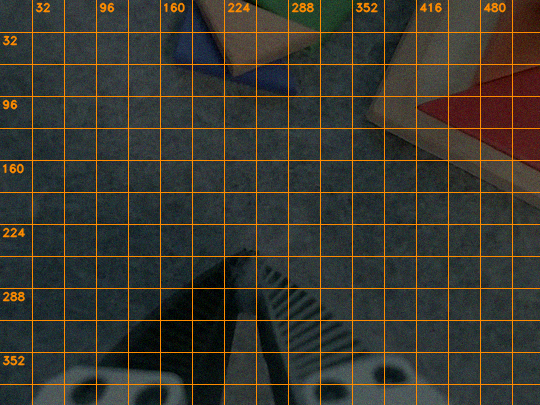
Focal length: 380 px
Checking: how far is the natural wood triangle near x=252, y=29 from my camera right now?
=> 5.3 inches
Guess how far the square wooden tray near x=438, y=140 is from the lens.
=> 5.7 inches
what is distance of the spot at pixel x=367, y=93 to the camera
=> 6.0 inches
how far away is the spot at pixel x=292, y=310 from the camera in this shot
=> 3.9 inches
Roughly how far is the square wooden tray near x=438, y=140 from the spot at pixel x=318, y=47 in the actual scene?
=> 2.3 inches
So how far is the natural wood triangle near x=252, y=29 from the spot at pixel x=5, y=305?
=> 5.0 inches
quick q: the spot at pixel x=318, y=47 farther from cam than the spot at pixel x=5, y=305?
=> yes
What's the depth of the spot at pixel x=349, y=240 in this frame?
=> 5.6 inches
